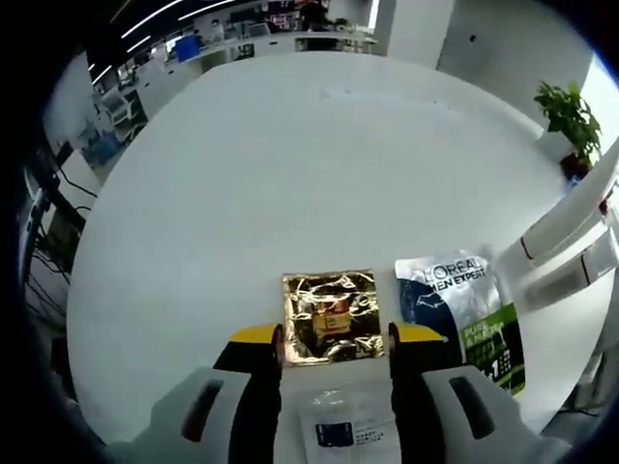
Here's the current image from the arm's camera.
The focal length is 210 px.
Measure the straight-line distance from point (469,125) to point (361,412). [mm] 494
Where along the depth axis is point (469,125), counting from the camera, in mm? 307
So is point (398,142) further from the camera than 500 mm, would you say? No
